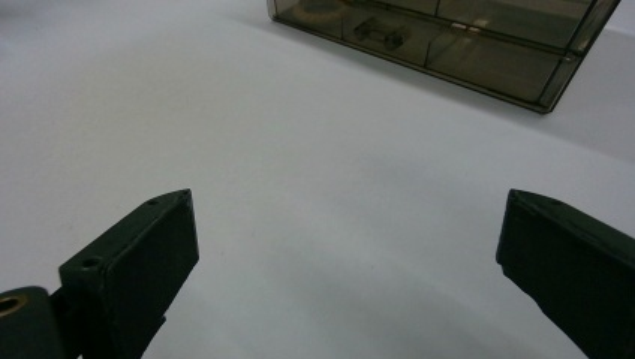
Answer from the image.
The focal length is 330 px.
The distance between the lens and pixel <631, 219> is 14 centimeters.
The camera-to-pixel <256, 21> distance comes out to 30 centimeters.
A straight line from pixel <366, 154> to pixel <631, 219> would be 12 centimeters long.
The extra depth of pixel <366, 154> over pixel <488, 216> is 3 centimeters.
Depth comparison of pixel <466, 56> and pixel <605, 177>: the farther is pixel <466, 56>.
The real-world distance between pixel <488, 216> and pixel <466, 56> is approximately 11 centimeters.
